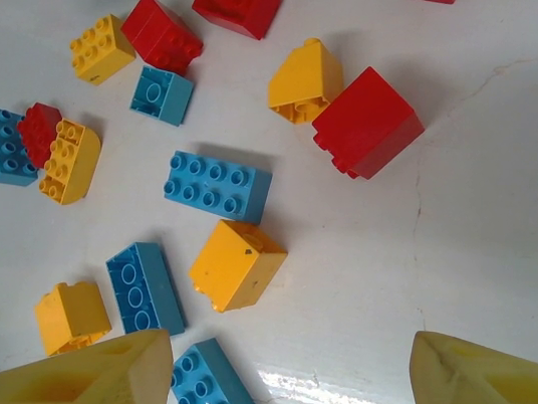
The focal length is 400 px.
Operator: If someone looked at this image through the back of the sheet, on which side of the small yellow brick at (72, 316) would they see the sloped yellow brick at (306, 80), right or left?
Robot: Left.
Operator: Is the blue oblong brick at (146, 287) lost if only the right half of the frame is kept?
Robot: Yes.
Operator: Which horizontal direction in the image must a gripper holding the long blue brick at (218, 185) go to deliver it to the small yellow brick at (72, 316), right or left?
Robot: Left.
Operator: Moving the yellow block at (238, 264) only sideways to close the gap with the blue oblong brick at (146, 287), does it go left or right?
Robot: Left.
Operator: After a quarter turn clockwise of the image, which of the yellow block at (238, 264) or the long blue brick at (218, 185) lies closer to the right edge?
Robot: The long blue brick.
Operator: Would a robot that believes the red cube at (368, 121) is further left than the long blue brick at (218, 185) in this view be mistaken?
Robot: Yes.
